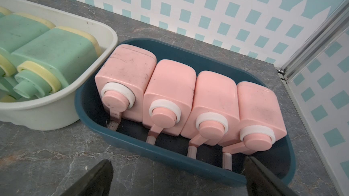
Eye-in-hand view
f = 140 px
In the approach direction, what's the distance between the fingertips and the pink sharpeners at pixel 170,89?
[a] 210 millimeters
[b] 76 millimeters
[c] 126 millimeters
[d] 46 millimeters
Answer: [b] 76 millimeters
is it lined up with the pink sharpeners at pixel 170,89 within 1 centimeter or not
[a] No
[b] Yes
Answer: [a] No
